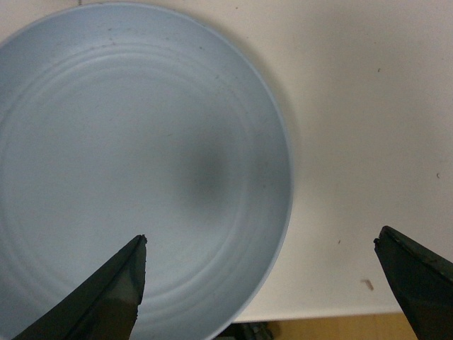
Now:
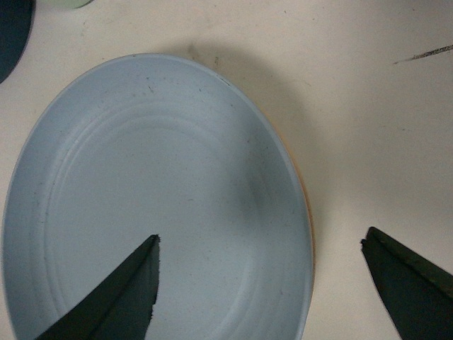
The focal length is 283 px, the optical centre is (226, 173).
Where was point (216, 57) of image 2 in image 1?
out of view
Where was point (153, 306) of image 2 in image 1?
on the gripper
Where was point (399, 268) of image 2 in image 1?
on the gripper
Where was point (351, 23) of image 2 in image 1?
[15, 28]
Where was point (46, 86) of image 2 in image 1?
out of view
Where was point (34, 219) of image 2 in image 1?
out of view
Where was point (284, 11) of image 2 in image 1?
out of view
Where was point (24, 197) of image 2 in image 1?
out of view
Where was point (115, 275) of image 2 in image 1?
on the gripper
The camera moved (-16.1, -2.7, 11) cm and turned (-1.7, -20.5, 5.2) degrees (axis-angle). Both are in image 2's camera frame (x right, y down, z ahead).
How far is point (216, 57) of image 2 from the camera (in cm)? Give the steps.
Match in image 1: out of view, so can't triangulate
Depth ~ 19.1 cm
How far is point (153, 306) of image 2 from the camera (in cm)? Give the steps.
Match in image 1: it moves with the camera, so can't triangulate
Depth ~ 8.3 cm
